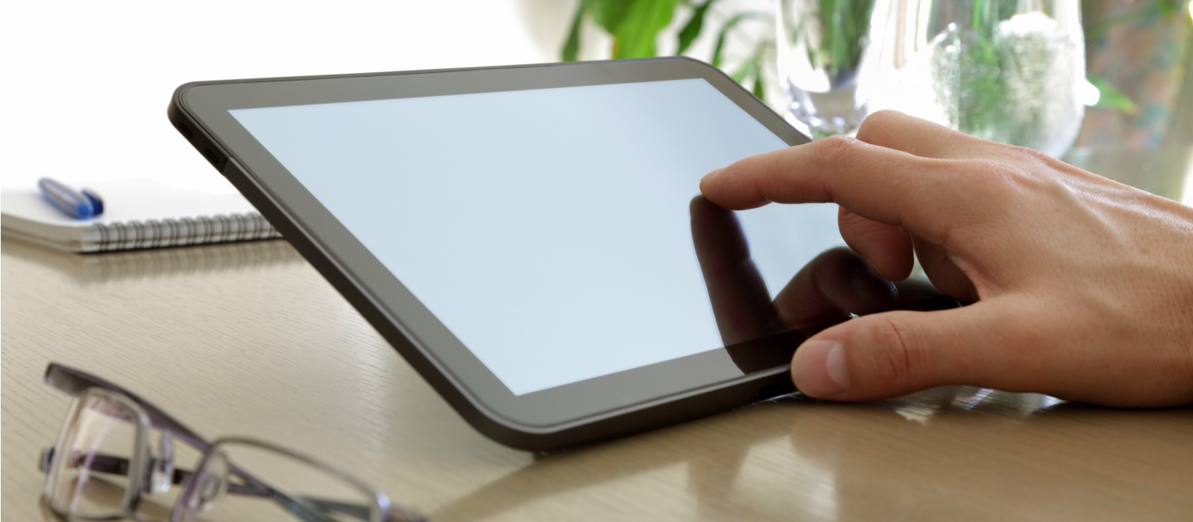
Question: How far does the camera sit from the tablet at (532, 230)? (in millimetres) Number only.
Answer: 458

